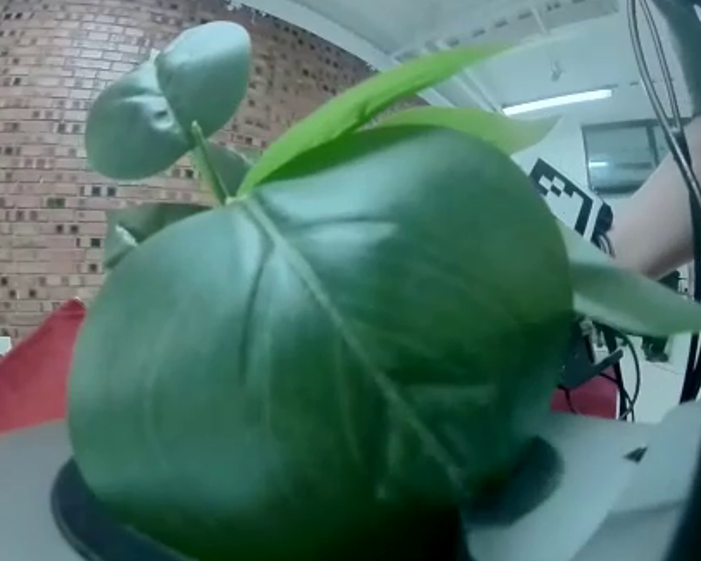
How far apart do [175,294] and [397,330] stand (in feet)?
0.28

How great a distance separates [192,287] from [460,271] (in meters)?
0.10

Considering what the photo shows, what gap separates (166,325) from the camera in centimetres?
8.6

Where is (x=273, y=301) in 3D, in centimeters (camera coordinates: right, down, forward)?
(-2.8, 0.8, 9.2)

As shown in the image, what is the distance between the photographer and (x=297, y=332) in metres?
0.09

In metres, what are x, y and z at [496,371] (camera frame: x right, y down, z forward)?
(0.062, 0.039, 0.104)

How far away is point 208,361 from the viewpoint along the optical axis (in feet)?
0.29

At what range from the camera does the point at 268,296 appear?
9.2 centimetres

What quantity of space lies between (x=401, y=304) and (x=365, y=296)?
14 mm

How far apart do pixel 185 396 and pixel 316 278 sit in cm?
6.9

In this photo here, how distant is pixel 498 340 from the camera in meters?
0.10

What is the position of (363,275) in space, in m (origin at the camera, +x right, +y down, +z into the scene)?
(0.005, -0.002, 0.096)

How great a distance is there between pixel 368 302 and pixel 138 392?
0.328 ft

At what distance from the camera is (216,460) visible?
87 mm

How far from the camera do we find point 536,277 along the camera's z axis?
0.10 metres

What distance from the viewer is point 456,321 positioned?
10.0 cm

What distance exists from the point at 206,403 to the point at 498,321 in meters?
0.12

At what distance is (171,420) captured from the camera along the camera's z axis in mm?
84
